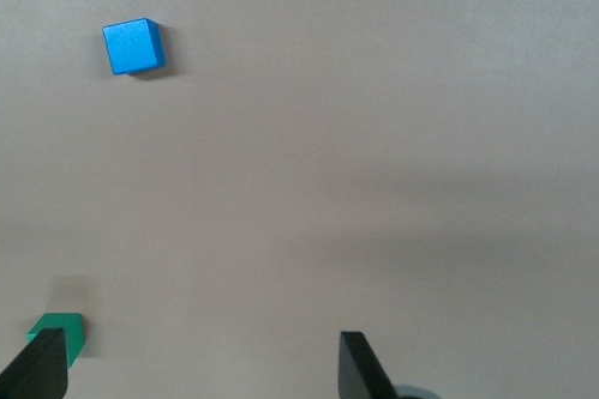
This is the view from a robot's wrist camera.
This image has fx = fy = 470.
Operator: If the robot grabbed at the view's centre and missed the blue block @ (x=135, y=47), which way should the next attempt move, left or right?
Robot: left
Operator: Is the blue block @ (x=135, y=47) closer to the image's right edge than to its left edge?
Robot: no
